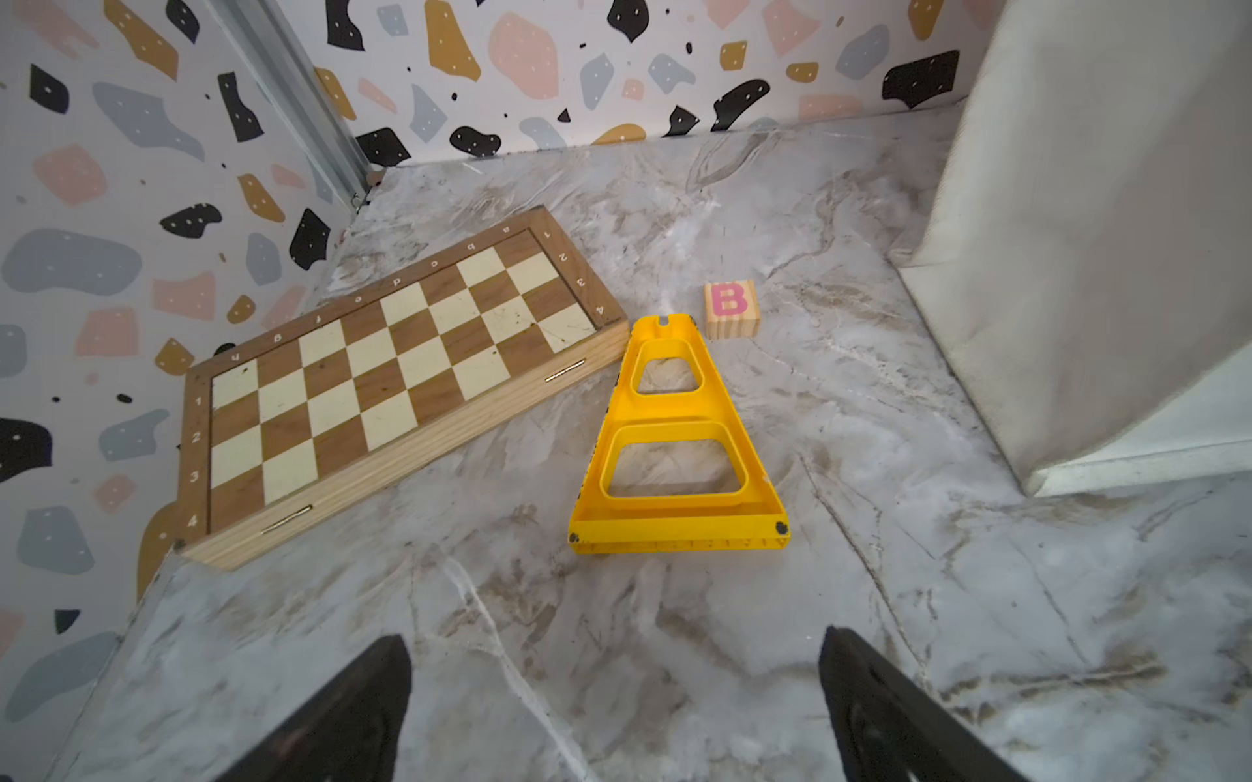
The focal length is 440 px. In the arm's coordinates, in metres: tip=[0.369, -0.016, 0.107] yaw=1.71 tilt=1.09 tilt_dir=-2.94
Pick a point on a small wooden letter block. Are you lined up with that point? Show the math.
Small wooden letter block: pixel (732, 311)
Spot straight below the gripper: (648, 694)
Error right in the image ≈ 0.057 m
Error up in the image ≈ 0.176 m
Image right, in the arm's axes = (cos(yaw), sin(yaw)) = (cos(1.71), sin(1.71)) = (-0.139, 0.990)
Image up, in the arm's axes = (-sin(yaw), cos(yaw)) = (-0.990, -0.139)
Move = error right × image right + error up × image up = 0.057 × (-0.139, 0.990) + 0.176 × (-0.990, -0.139) = (-0.182, 0.032) m
New position = tip + move = (0.369, -0.016) + (-0.182, 0.032) = (0.187, 0.016) m
Length of the move = √((-0.182)² + 0.032²) = 0.185 m
Lined up (within 0.02 m)? 0.185 ≥ 0.02, so no
